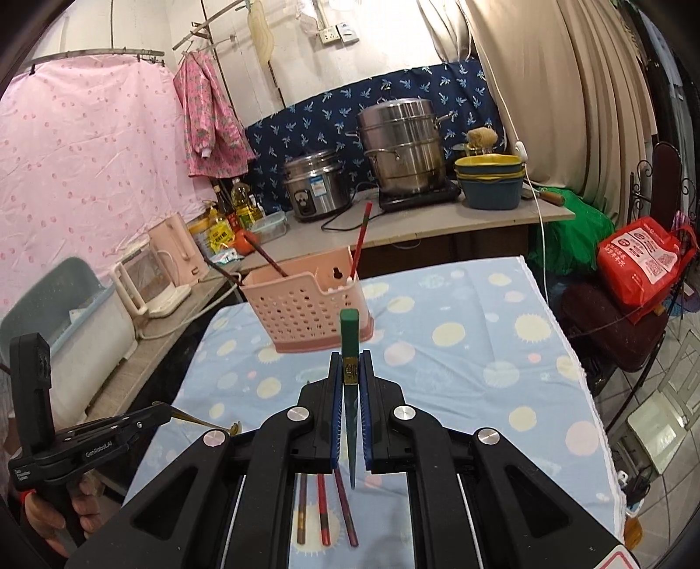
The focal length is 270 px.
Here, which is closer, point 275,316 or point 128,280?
point 275,316

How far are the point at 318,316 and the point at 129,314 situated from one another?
2.005 feet

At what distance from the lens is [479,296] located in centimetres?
44.3

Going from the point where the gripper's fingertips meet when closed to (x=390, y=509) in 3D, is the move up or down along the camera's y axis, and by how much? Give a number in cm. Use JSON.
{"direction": "down", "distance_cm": 18.2}

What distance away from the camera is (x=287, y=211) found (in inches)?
55.10

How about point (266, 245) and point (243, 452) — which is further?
point (266, 245)

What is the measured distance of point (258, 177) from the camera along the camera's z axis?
4.135 feet

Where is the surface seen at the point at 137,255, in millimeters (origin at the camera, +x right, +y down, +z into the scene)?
(-619, -112, 597)

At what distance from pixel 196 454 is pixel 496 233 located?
882 mm

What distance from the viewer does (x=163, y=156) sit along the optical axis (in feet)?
2.942

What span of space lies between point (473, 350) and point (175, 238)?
0.834 meters

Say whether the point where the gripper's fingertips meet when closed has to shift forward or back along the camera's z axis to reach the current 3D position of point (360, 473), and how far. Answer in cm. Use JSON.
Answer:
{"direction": "forward", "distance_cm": 12.6}

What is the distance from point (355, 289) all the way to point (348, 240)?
0.389 metres

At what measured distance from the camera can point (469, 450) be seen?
6.1cm

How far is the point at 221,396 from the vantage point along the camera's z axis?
42.0cm

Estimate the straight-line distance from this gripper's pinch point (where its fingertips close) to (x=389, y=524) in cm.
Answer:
20.5

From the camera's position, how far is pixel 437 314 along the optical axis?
44.0cm

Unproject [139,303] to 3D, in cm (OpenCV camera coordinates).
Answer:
(-62.5, 2.7, 62.2)

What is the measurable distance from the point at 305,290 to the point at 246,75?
1380mm

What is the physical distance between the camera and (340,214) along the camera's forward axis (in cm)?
102.9

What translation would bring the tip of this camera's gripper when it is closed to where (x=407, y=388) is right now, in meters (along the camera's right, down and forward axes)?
(0.072, 0.088, 0.208)

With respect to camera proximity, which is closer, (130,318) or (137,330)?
(130,318)

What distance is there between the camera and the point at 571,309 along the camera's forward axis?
710 mm

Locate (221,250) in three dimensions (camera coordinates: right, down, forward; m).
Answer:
(-0.513, -0.172, 0.971)

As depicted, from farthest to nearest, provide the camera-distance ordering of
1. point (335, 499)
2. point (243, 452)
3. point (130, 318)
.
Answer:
1. point (130, 318)
2. point (335, 499)
3. point (243, 452)

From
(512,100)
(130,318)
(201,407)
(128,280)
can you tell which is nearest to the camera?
(201,407)

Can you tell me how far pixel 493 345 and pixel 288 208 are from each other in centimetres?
128.7
